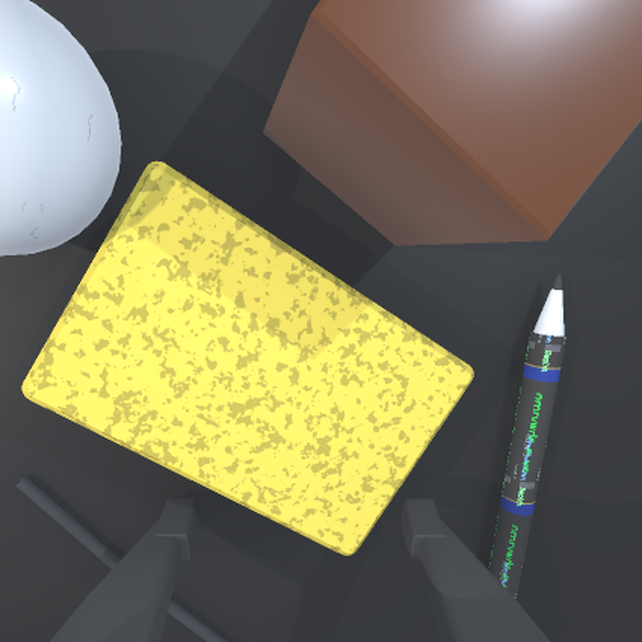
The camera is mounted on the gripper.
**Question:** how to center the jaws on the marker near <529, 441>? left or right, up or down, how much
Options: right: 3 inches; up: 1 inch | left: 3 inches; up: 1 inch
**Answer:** right: 3 inches; up: 1 inch

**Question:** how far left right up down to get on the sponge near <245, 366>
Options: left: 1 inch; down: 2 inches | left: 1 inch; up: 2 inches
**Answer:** left: 1 inch; up: 2 inches

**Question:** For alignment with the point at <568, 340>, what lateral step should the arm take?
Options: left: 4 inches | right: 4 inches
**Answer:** right: 4 inches

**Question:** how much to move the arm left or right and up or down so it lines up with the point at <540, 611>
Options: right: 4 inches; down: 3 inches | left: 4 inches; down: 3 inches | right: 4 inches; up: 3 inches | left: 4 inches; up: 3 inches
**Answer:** right: 4 inches; down: 3 inches

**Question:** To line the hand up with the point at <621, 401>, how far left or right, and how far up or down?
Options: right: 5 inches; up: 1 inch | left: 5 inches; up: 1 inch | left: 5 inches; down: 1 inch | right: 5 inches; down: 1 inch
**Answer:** right: 5 inches; up: 1 inch

